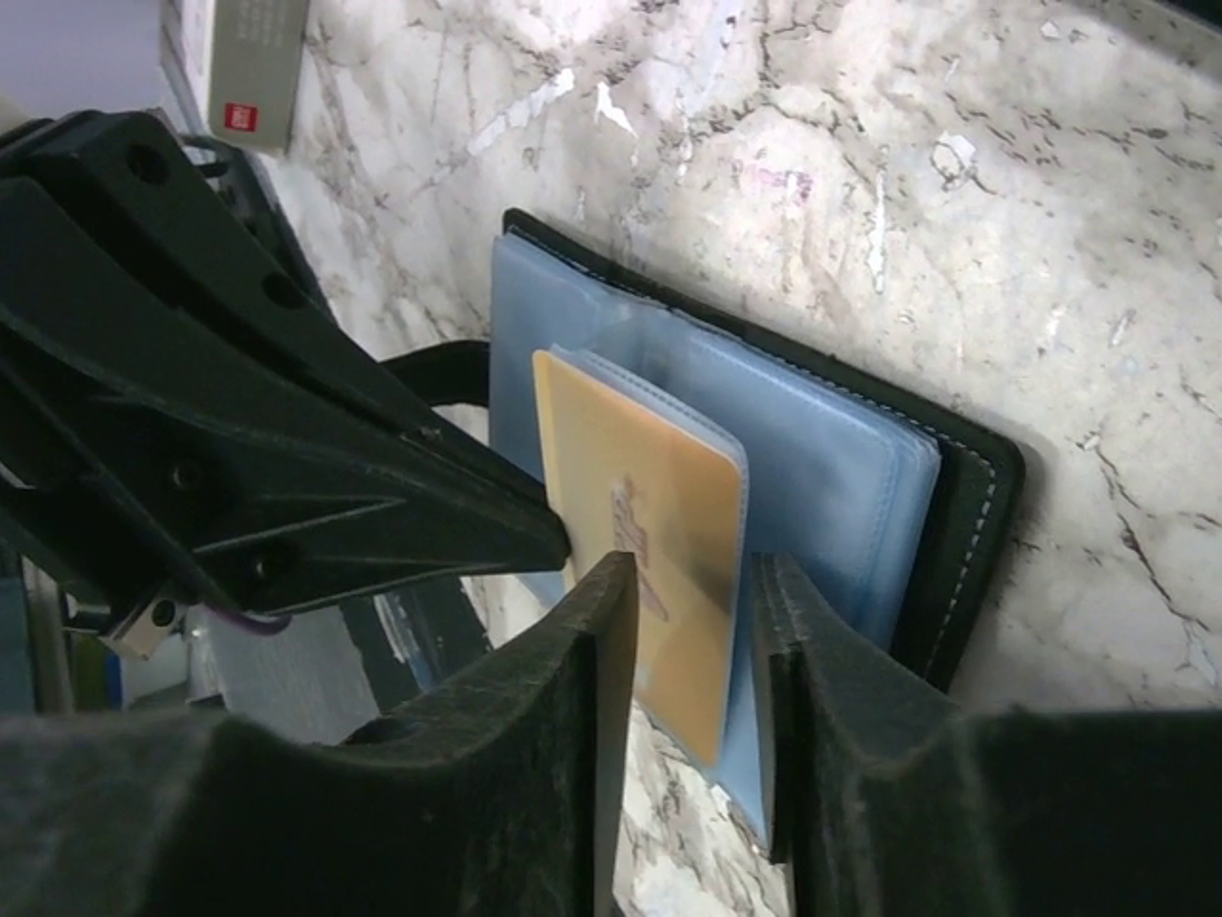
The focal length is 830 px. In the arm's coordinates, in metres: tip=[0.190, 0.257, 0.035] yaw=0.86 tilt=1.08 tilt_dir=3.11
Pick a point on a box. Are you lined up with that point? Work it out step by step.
Box: pixel (224, 37)
Going straight down, the gripper lands at: (707, 563)
Error right in the image ≈ -0.296 m
Error up in the image ≈ 0.173 m
Image right, in the arm's axes = (cos(yaw), sin(yaw)) = (cos(0.86), sin(0.86)) = (0.652, 0.758)
Image up, in the arm's axes = (-sin(yaw), cos(yaw)) = (-0.758, 0.652)
Move = error right * image right + error up * image up = -0.296 * (0.652, 0.758) + 0.173 * (-0.758, 0.652) = (-0.324, -0.112) m
Target = tip + move = (0.190, 0.257) + (-0.324, -0.112) = (-0.134, 0.145) m
Length of the move = sqrt((-0.324)^2 + (-0.112)^2) = 0.343 m
Lined up (within 0.02 m)? 0.343 >= 0.02, so no
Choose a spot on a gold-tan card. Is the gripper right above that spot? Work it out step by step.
Gold-tan card: pixel (646, 486)
Going straight down, the gripper lands at: (707, 563)
Error right in the image ≈ -0.012 m
Error up in the image ≈ 0.014 m
Image right, in the arm's axes = (cos(yaw), sin(yaw)) = (cos(0.86), sin(0.86)) = (0.652, 0.758)
Image up, in the arm's axes = (-sin(yaw), cos(yaw)) = (-0.758, 0.652)
Move = error right * image right + error up * image up = -0.012 * (0.652, 0.758) + 0.014 * (-0.758, 0.652) = (-0.018, 0.000) m
Target = tip + move = (0.190, 0.257) + (-0.018, 0.000) = (0.172, 0.257) m
Length of the move = sqrt((-0.018)^2 + 0.000^2) = 0.018 m
Lined up (within 0.02 m)? 0.018 < 0.02, so yes
